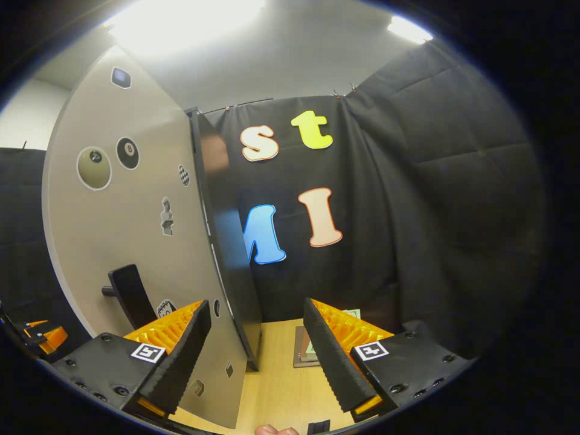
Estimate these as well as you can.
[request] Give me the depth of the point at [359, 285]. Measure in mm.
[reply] 923 mm
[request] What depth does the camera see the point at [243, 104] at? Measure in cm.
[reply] 103.4 cm
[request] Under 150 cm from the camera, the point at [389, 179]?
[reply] yep
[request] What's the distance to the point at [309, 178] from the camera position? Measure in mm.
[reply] 989 mm
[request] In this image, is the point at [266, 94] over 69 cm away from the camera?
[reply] yep
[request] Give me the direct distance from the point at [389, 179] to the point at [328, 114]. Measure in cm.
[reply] 61.8 cm
